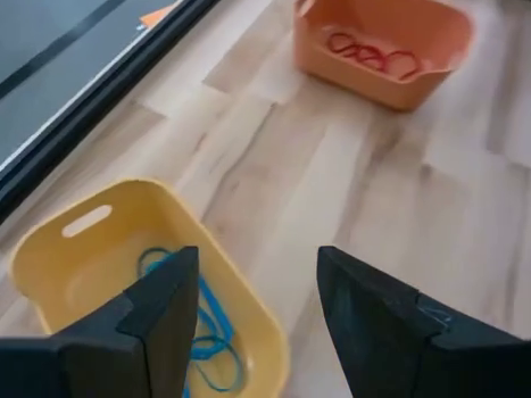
Relative to my gripper, is the yellow basket @ [75, 256] on the left or the right? Answer in a sentence.
I'd say left.
Is the orange basket @ [428, 85] sitting left or right of the fingertips? Tell me briefly.
Right!
If I want the jaws centered on the orange basket @ [428, 85] vertically in the wrist view, how far up or down do I go? I need it in m. Tell me briefly.
A correction of 0.038 meters up.
How far forward along the gripper's pointing direction does the orange basket @ [428, 85] sit relative to the gripper's fingertips? I need it in m. Tell me briefly.
0.235 meters along the approach axis.
